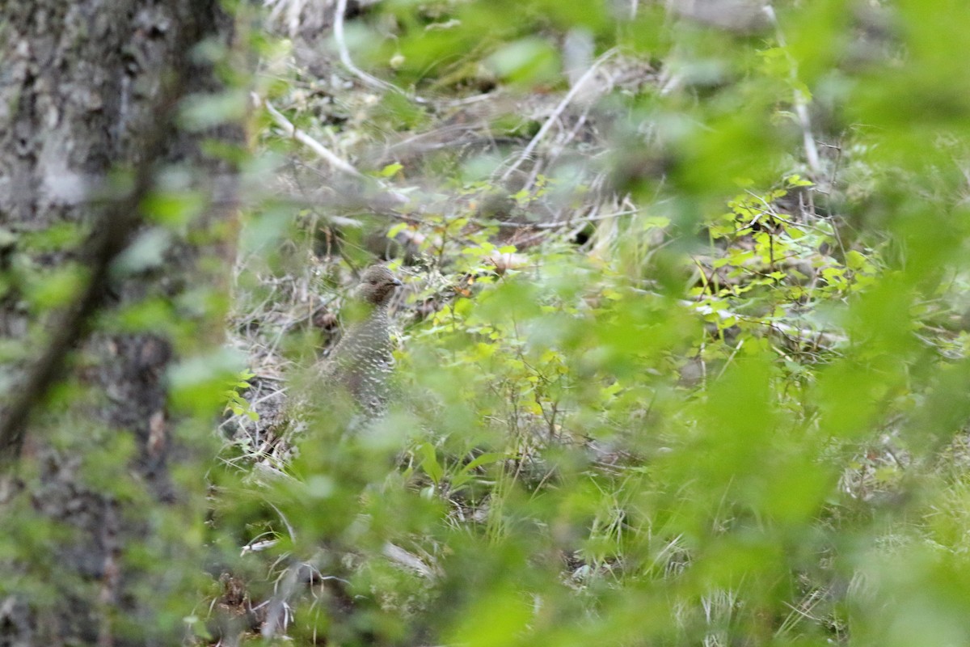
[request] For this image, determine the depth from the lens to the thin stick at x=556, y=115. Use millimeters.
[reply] It's about 3147 mm away.
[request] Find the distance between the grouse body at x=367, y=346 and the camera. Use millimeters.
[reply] The depth is 2595 mm.
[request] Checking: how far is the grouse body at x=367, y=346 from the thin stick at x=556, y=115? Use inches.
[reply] The distance is about 34.8 in.
